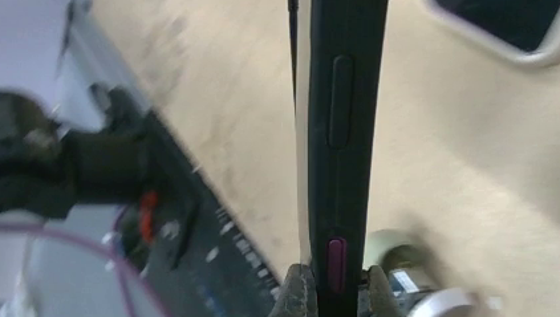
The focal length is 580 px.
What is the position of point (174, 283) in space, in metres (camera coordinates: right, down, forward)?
(-0.085, 0.102, 0.474)

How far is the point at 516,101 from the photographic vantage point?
0.226 metres

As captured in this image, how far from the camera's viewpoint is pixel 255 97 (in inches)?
15.40

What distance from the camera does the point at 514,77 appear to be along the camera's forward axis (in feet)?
0.745

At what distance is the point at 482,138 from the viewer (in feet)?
0.783

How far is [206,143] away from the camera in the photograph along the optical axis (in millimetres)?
447

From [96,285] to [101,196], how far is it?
20.5 cm

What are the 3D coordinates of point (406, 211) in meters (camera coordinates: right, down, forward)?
(0.062, 0.026, 0.274)

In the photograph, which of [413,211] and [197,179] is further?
[197,179]

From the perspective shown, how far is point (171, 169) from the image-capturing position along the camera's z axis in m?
0.477

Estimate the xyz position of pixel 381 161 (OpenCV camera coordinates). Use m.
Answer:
(0.052, 0.002, 0.289)

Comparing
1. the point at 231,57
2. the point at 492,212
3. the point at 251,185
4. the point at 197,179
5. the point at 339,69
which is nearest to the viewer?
the point at 339,69

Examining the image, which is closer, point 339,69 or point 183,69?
point 339,69

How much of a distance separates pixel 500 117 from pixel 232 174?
0.221 meters

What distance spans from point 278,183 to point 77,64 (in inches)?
16.50

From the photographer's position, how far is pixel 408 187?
0.273 m

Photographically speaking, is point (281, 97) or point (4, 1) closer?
point (281, 97)

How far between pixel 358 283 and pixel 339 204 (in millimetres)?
20

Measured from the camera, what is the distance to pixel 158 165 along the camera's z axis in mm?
488

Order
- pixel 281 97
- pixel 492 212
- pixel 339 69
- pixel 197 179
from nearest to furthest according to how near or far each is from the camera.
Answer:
pixel 339 69, pixel 492 212, pixel 281 97, pixel 197 179

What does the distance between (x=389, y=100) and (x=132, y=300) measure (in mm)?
369

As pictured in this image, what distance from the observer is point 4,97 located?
1.456ft

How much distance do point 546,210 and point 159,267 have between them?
0.355 metres
